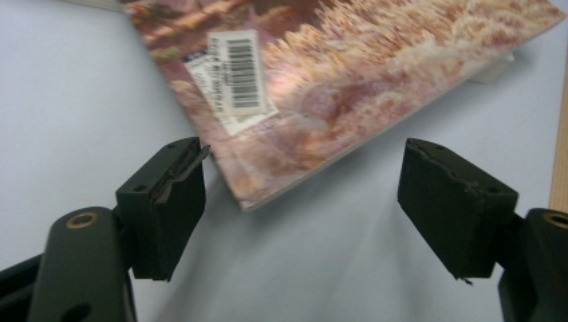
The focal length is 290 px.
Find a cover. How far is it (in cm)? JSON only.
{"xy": [362, 58], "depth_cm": 11.7}
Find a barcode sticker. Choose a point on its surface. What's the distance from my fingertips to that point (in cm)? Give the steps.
Where the fingertips would meet: pixel (310, 177), depth ~ 11.2 cm
Barcode sticker: pixel (235, 66), depth ~ 11.2 cm
Forward = object depth - fingertip depth = 11.2 - 11.2 = 0.0 cm
Right of the fingertips ~ -2.9 cm
Down from the fingertips ~ -4.3 cm
Total distance = sqrt(forward**2 + right**2 + down**2) = sqrt(0.0**2 + (-2.9)**2 + (-4.3)**2) = 5.2 cm
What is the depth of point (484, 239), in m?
0.07
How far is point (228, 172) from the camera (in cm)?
9.6
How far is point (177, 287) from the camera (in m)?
0.10
